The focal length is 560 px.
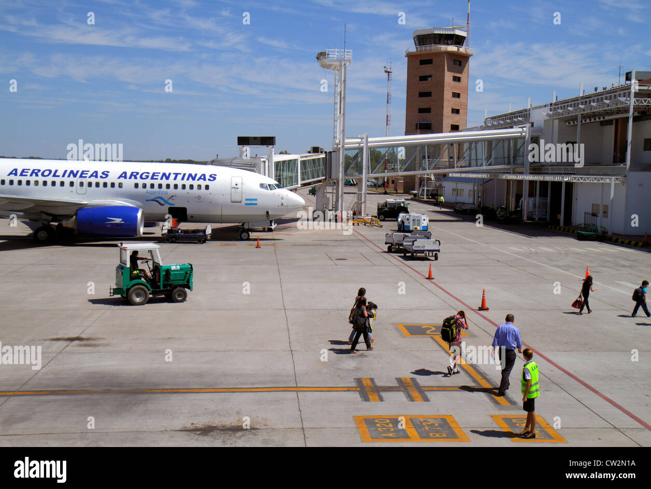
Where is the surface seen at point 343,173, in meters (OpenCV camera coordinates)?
(1.72, -6.74, 53.36)

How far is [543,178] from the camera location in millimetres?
50286

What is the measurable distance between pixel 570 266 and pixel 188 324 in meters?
22.2

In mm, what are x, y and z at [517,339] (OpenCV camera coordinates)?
(4390, 2183, 12870)

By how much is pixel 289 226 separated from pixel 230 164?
7.72 metres

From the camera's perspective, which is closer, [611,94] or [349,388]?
[349,388]

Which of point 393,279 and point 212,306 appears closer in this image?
point 212,306

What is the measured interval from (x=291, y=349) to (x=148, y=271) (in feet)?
36.2

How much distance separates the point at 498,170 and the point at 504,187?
460 cm

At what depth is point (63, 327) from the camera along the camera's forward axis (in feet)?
56.6

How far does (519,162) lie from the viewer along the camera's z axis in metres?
61.6

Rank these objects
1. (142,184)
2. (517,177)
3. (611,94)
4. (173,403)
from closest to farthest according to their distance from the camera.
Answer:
(173,403)
(142,184)
(611,94)
(517,177)

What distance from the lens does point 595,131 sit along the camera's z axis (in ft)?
182

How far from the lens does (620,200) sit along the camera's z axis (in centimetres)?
4407

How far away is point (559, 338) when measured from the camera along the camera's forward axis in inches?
683

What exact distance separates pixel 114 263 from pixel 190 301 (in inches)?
373

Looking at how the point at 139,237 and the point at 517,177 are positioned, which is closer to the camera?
the point at 139,237

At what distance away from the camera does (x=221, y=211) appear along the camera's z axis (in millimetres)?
36650

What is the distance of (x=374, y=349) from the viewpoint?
52.6 feet

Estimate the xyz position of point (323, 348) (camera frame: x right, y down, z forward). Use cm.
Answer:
(-6, 295, 1589)

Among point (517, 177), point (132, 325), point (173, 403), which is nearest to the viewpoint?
point (173, 403)

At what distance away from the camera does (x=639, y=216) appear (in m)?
43.6

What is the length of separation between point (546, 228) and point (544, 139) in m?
12.4
